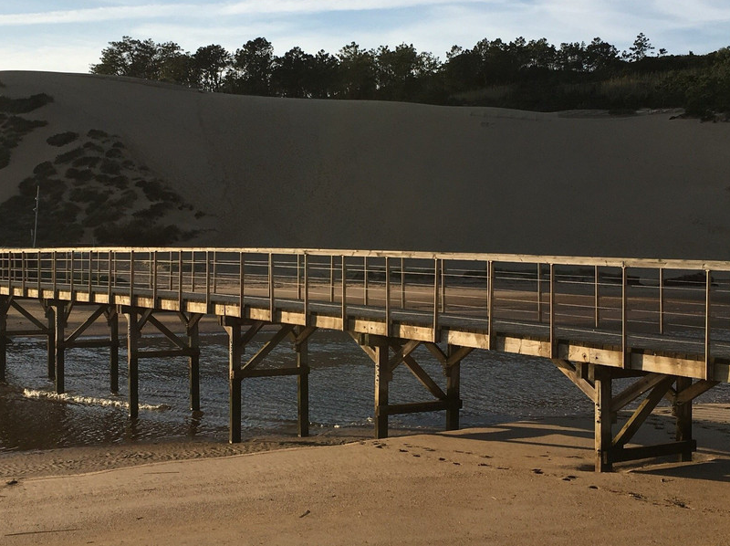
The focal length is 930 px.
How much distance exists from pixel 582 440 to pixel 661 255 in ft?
172

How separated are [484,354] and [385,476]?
17696mm

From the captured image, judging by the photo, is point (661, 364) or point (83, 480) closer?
point (661, 364)

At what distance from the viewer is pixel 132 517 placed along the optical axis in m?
9.21

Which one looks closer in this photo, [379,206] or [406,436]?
[406,436]

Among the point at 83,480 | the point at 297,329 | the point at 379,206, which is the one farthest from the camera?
the point at 379,206

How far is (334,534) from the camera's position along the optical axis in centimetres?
837

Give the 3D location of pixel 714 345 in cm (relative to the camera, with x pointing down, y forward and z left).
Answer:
(81, 1050, -389)

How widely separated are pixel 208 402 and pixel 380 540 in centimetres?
1291

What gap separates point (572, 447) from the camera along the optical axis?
42.6 ft

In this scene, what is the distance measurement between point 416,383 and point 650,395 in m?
11.3

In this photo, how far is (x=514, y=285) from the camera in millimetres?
47820

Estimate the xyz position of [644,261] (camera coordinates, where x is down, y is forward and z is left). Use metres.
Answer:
(-0.12, 9.64, -2.86)

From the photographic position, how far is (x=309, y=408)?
19.3 metres

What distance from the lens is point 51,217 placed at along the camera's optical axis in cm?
6620

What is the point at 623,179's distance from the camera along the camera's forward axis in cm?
7403

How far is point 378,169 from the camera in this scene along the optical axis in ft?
261

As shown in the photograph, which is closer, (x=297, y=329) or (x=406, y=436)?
(x=406, y=436)

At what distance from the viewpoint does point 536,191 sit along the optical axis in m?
73.4

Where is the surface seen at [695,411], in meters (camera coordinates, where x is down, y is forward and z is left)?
(2.43, 16.55, -5.80)

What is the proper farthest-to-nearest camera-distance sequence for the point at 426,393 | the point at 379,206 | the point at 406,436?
the point at 379,206
the point at 426,393
the point at 406,436

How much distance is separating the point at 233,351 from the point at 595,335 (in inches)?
298

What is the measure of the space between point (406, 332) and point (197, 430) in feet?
20.5
